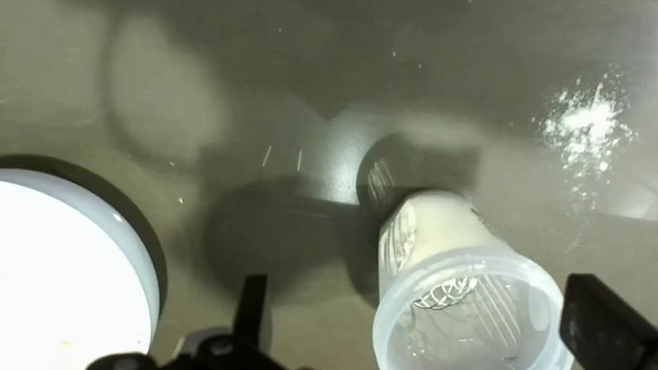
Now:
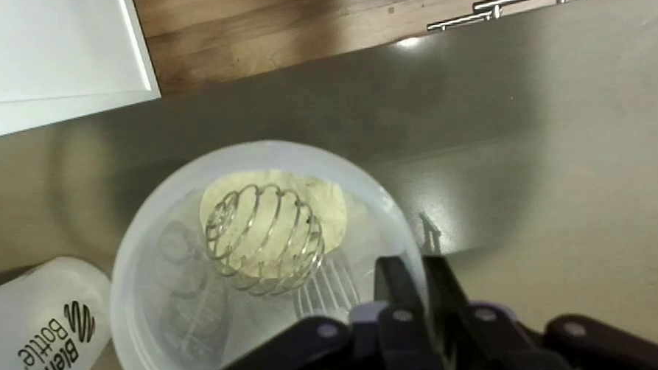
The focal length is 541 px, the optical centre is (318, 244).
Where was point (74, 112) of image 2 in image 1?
out of view
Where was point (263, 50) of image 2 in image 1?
out of view
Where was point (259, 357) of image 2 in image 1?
on the gripper
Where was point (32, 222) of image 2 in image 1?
out of view
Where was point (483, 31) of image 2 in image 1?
out of view
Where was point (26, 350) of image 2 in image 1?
out of view
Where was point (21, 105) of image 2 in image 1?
out of view
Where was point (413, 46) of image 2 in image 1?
out of view
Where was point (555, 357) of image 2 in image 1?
on the gripper
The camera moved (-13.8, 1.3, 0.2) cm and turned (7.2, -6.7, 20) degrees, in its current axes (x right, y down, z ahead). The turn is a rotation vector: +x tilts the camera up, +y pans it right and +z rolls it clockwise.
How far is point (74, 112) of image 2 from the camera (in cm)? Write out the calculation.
Match in image 1: out of view, so can't triangulate
Depth ≈ 74.4 cm
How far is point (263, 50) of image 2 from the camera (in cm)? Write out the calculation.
Match in image 1: out of view, so can't triangulate
Depth ≈ 119.8 cm
